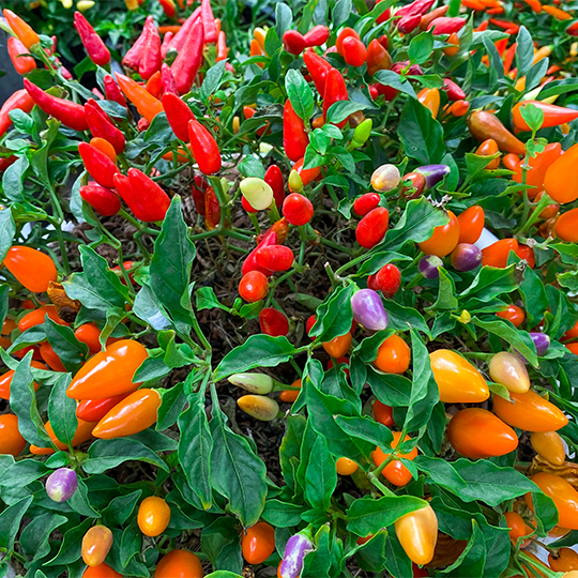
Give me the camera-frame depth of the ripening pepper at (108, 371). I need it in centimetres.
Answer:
32.4 centimetres
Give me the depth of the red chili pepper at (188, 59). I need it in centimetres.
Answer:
41.3 centimetres
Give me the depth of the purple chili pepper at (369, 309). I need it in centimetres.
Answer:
31.3 centimetres
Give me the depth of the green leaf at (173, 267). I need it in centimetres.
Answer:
31.3 centimetres
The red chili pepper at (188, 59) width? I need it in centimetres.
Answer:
1.4 centimetres
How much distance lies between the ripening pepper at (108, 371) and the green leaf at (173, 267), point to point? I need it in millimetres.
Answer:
58 millimetres
